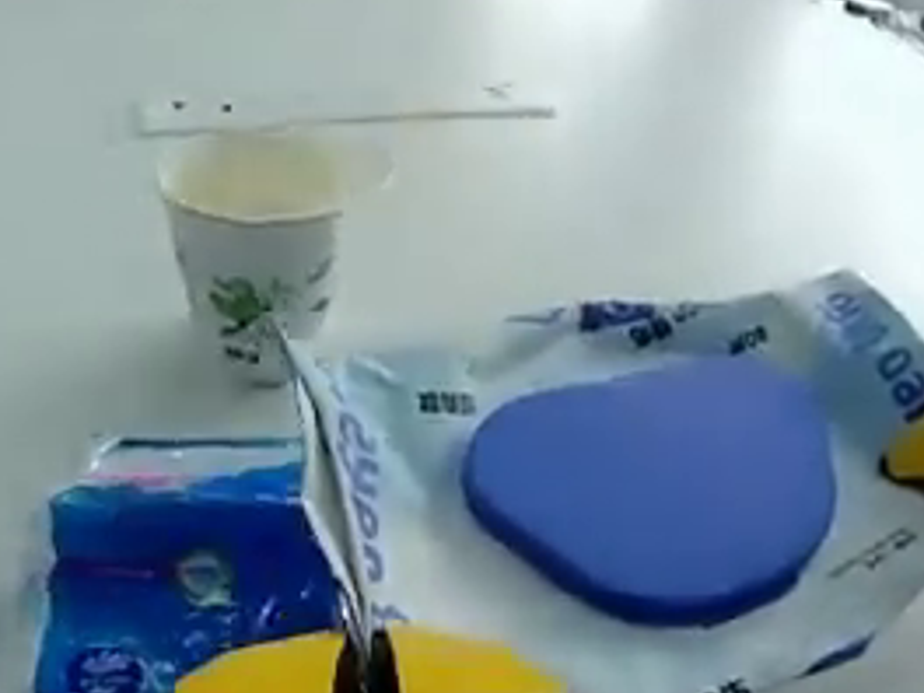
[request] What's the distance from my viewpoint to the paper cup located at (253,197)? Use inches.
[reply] 10.9 in.
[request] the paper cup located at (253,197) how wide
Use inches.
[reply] 2.4 in
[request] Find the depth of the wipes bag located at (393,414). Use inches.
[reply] Roughly 6.4 in.
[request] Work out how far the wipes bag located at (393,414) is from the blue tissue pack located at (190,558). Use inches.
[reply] 3.3 in or so.
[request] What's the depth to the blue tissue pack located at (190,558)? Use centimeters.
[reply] Looks like 20.0 cm.
